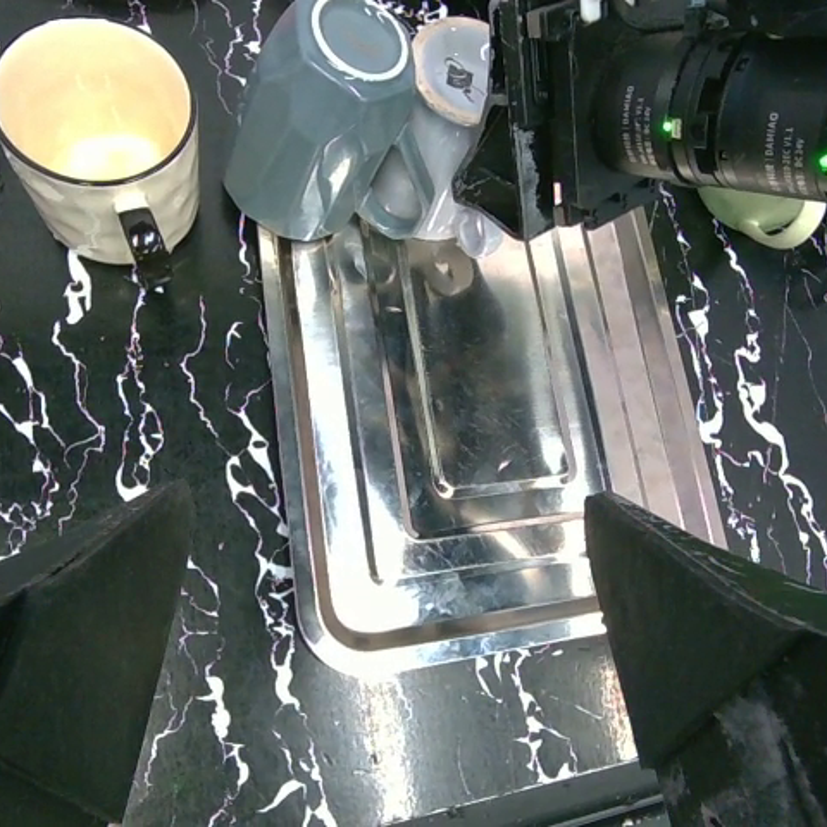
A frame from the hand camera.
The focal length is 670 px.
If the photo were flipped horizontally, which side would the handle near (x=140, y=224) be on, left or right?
right
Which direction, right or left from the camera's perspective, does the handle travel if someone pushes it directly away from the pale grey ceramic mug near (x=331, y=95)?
left
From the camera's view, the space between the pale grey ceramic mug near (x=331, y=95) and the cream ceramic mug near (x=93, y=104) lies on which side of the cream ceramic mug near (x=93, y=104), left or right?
right
